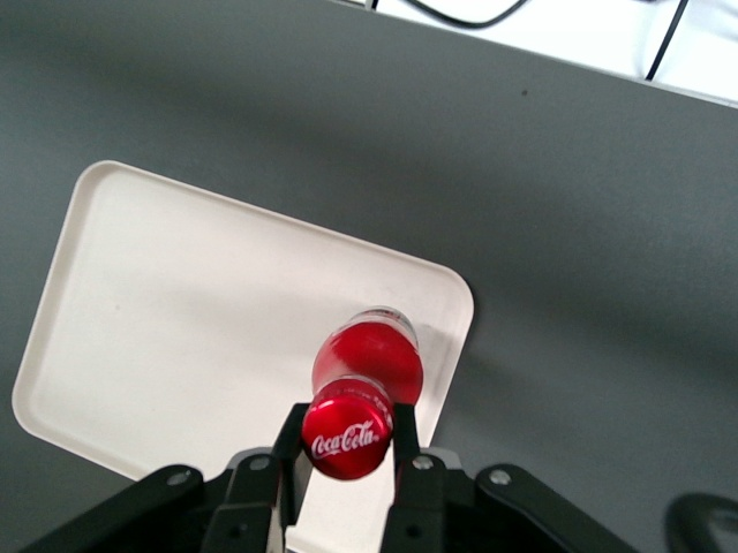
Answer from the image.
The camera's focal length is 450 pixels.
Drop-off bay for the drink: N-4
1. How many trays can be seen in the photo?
One
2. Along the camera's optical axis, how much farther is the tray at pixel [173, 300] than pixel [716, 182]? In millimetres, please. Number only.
66
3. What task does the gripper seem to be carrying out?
Handling a bottle over a tray
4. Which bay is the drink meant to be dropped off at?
The drink should go to bay N-4.
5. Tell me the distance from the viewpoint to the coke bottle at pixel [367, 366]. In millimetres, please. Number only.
177
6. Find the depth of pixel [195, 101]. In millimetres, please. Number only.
406
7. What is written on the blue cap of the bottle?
The cap is red; it says Coca-Cola
